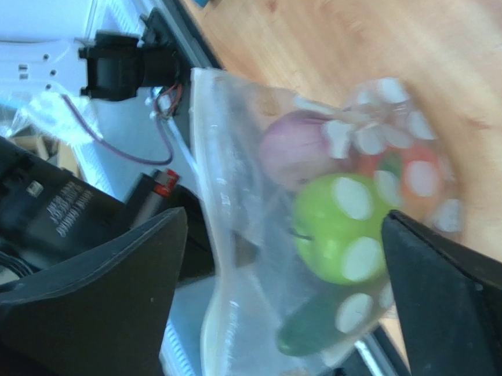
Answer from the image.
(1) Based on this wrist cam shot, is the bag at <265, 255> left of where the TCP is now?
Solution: Yes
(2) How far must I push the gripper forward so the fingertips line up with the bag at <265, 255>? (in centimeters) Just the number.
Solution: 2.7
